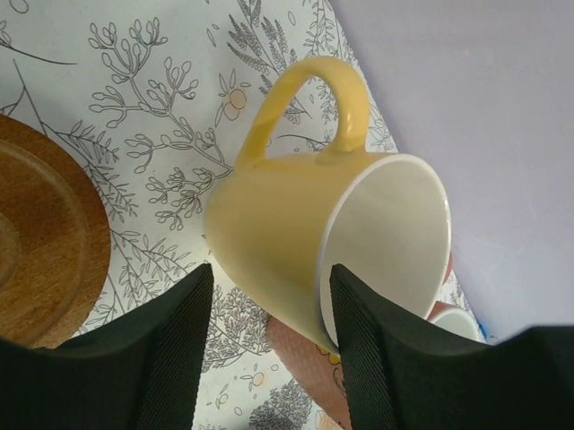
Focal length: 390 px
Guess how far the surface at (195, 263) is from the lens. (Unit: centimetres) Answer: Approx. 20.8 centimetres
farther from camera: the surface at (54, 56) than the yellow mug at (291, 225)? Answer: Yes
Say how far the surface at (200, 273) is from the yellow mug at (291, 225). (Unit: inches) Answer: Approx. 1.4 inches
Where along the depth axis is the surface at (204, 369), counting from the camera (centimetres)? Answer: Approx. 22.1 centimetres
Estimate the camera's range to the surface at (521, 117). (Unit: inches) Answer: Approx. 8.9 inches
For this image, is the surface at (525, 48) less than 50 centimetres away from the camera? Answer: Yes
